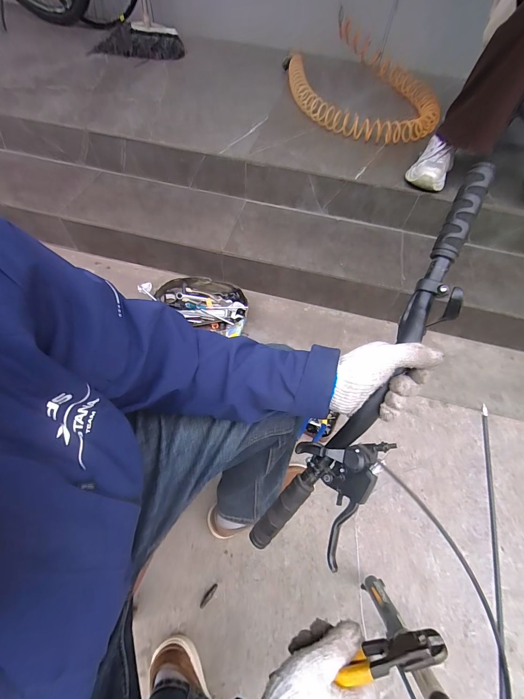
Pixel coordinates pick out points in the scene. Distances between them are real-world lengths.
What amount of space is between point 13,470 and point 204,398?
211 mm

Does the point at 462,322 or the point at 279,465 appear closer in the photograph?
the point at 279,465

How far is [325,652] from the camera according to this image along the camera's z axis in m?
0.312

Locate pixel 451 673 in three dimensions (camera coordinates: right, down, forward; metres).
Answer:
(0.400, 0.684, 0.648)

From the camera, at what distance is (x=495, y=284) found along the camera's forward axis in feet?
3.409

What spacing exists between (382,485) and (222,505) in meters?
0.422

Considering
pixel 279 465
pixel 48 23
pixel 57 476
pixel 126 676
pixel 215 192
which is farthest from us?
pixel 48 23

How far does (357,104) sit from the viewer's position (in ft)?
3.747

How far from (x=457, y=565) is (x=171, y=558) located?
670 millimetres

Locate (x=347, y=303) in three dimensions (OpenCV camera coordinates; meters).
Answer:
(0.297, -0.158, 1.068)

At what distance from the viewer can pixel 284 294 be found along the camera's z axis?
3.663ft

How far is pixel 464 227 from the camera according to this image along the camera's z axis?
36.0 cm

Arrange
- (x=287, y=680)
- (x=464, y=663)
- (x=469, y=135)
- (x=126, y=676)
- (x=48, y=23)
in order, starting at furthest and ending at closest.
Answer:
(x=48, y=23) → (x=469, y=135) → (x=464, y=663) → (x=126, y=676) → (x=287, y=680)

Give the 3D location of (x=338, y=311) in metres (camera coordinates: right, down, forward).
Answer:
(0.272, -0.136, 1.100)

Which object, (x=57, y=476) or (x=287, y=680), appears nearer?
(x=57, y=476)

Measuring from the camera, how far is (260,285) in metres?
1.113

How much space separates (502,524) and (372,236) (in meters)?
0.905

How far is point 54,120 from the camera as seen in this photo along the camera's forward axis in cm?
113.1

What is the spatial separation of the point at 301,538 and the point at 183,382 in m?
0.601

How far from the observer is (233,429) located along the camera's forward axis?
16.74 inches

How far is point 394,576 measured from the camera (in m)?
0.725

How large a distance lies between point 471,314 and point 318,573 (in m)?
0.841

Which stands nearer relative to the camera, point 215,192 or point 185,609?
point 185,609
